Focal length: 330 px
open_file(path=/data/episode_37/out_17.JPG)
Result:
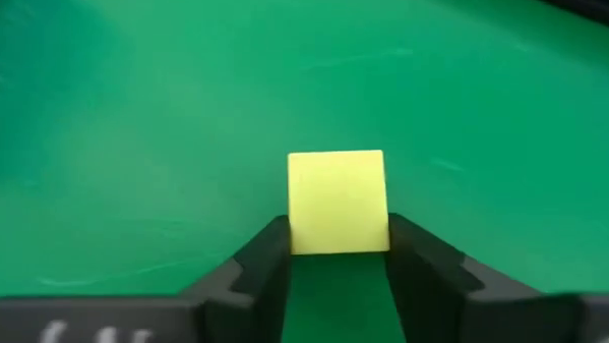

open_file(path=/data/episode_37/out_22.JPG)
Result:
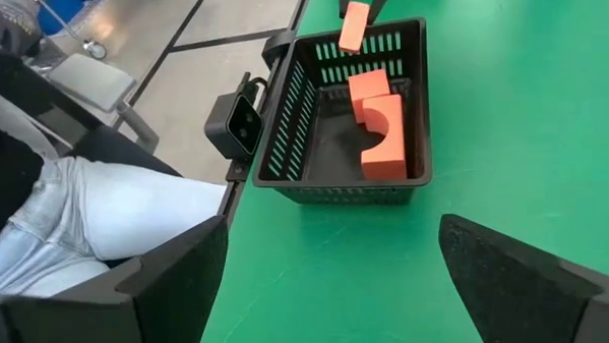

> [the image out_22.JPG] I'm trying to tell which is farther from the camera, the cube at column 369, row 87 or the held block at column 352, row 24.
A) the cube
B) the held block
A
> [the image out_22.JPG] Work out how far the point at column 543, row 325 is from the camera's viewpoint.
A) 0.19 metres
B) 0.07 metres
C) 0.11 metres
B
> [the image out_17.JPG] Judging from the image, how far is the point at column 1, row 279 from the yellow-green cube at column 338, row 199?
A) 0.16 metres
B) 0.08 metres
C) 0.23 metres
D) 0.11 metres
D
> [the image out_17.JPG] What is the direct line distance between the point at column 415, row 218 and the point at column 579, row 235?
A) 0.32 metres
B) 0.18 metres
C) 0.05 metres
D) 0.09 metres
C
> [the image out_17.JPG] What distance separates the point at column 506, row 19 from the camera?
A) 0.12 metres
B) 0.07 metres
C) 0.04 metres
A
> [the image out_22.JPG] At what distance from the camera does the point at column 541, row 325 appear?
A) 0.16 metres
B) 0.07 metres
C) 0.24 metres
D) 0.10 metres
B
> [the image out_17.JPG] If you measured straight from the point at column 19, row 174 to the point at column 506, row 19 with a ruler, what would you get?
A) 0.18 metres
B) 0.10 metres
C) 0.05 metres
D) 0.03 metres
A
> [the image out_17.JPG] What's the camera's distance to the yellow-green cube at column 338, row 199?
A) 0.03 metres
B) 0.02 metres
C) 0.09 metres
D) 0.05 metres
C
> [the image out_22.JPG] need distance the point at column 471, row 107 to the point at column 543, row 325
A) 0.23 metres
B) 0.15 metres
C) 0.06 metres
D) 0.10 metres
A
